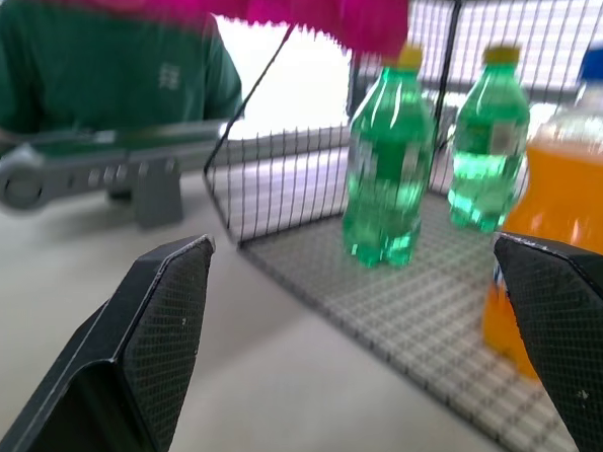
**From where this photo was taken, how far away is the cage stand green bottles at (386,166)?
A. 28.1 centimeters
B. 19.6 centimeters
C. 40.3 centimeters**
A

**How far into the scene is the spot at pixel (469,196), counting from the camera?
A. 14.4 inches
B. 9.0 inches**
A

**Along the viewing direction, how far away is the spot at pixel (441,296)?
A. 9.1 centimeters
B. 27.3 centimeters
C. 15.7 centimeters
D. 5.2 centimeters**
B

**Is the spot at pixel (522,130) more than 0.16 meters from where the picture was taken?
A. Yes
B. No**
A

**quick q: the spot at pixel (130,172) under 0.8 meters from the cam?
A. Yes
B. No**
A

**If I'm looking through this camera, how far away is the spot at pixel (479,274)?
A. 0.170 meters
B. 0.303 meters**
B

